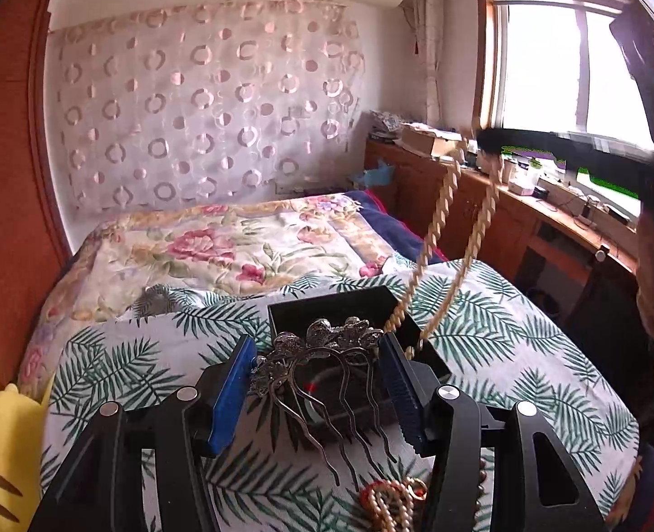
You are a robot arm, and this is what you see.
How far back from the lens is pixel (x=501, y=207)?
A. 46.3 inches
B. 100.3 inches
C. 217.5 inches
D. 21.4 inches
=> A
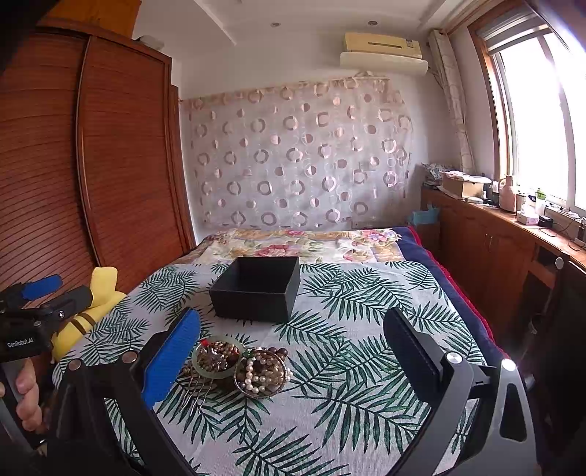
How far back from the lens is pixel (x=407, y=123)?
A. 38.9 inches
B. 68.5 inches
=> B
